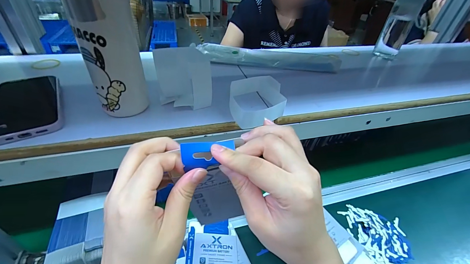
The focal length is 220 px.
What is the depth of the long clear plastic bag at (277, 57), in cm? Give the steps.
Opposite edges: (201, 52), (341, 65)
Real size ≈ 32.2 cm
Size in the image = √((341 − 201)² + (65 − 52)²) = 141 px
Distance from the camera = focal length × real size ÷ size in the image = 220 × 32.2 ÷ 141 = 50.2 cm
